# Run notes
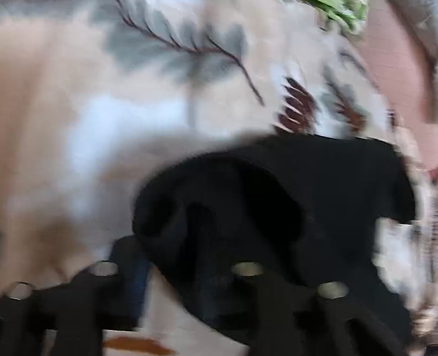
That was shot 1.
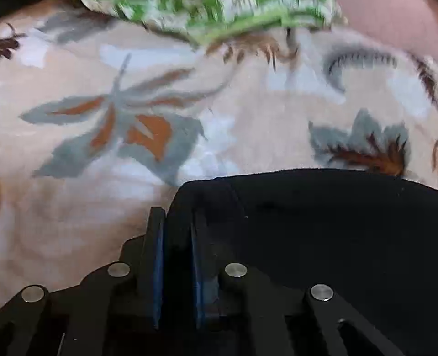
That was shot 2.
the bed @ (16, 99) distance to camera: 19.0 centimeters.
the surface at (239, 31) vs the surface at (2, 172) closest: The surface at (2, 172).
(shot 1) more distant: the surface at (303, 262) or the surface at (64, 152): The surface at (303, 262).
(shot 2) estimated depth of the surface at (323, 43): 34.3 centimeters.
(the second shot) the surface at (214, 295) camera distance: 7.4 centimeters.
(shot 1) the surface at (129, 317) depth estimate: 6.7 centimeters.
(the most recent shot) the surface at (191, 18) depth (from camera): 25.9 centimeters.
